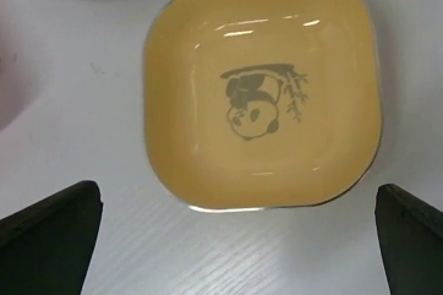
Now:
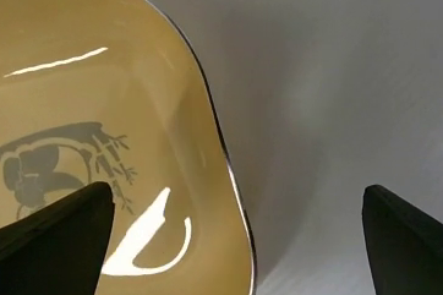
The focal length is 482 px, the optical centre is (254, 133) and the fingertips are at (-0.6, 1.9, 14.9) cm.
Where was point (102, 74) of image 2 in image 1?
[304, 35]
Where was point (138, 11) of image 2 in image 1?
out of view
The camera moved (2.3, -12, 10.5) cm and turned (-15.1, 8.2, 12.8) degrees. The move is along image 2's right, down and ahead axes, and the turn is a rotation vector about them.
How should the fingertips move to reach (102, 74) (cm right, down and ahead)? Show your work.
Same point in image 1: (304, 35)
Lens distortion: small
Corrected for the turn = (304, 35) rotated by (15.1, -8.2, -12.8) degrees = (196, -109)
Shift in y = -109 - 74 = -183 px
Pixels from centre = -109 - 133 = -242 px
Depth = (focal length * move down - pixels from centre * move ahead) / shift = (482 * (-12) - (-242) * 10.5) / (-183) = (-5784 - (-2541)) / (-183) = -3243 / (-183) = 17.7 cm
Right of the camera = (x - centre x) * depth / focal length = (102 - 254) * 17.7 / 482 = -5.6 cm
Down from the camera = (y - centre y) * depth / focal length = (74 - 133) * 17.7 / 482 = -2.2 cm
Offset = (right, down, depth) - fingertips = (-5.6, -2.2, 17.7) - (-0.6, 1.9, 14.9) = (-5.0, -4.1, 2.8) cm
Between the fingers? no
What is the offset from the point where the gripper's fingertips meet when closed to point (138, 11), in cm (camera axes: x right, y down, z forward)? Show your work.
Same point in image 1: out of view, so can't triangulate
Estimated depth ≈ 15.8 cm
Right of the camera = (x - centre x) * depth / focal length = (138 - 254) * 15.8 / 482 = -3.8 cm
Down from the camera = (y - centre y) * depth / focal length = (11 - 133) * 15.8 / 482 = -4.0 cm
Offset = (right, down, depth) - fingertips = (-3.8, -4.0, 15.8) - (-0.6, 1.9, 14.9) = (-3.2, -5.9, 0.9) cm
Between the fingers? no
